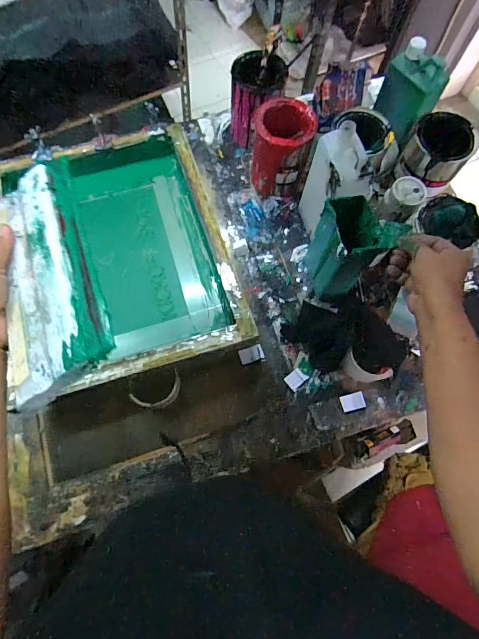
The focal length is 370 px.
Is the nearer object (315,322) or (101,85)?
(315,322)

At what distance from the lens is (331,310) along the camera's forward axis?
67.5cm

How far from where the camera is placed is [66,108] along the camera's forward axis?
1.357m

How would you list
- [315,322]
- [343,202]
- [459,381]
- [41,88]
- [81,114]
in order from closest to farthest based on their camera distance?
[459,381]
[343,202]
[315,322]
[41,88]
[81,114]

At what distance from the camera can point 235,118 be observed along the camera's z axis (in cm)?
77.8

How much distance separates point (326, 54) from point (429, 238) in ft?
5.315

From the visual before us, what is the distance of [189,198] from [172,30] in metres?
0.963

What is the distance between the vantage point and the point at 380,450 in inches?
25.21

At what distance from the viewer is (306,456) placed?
0.622m

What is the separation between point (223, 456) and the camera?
0.620 meters

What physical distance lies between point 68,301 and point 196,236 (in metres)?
0.414

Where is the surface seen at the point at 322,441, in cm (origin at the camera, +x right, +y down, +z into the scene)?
(14.2, 21.0, 63.4)

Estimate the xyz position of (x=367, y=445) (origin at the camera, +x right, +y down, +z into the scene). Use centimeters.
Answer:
(22.3, 21.8, 64.1)

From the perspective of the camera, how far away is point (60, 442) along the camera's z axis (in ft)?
2.039

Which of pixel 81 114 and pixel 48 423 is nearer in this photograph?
pixel 48 423

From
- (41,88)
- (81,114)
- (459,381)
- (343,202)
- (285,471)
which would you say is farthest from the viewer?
(81,114)

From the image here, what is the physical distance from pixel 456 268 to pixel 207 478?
1.577 feet

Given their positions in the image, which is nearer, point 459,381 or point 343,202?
point 459,381

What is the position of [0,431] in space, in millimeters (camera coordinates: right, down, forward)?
(-231, 108, 356)

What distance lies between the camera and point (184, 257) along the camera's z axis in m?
0.707

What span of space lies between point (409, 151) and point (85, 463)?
2.618 ft

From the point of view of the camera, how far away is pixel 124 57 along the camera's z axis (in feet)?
4.388

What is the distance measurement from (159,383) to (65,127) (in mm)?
1235
